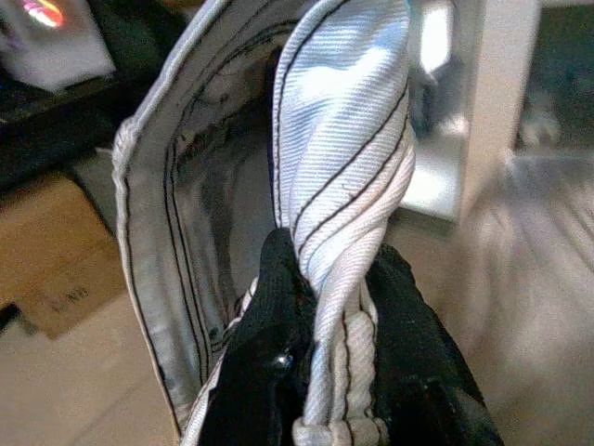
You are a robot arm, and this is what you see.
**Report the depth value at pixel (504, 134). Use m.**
Roughly 0.545 m

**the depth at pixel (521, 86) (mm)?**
Roughly 479 mm

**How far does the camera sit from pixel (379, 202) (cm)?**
Roughly 7.0 cm

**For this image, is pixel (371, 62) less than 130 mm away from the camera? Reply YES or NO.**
YES

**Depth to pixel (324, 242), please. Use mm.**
Roughly 70 mm

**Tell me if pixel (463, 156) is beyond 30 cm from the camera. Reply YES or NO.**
YES

